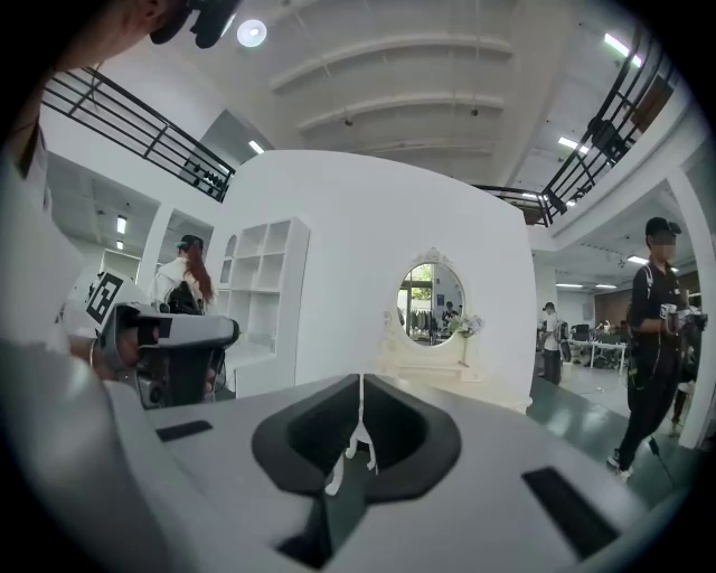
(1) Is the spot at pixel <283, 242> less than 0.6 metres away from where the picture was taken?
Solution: No
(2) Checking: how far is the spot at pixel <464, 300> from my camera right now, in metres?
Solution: 1.01
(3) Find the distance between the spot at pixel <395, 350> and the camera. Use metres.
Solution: 1.09
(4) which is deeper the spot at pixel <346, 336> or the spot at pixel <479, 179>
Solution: spot at pixel <479, 179>
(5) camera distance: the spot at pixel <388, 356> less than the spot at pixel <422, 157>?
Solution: Yes
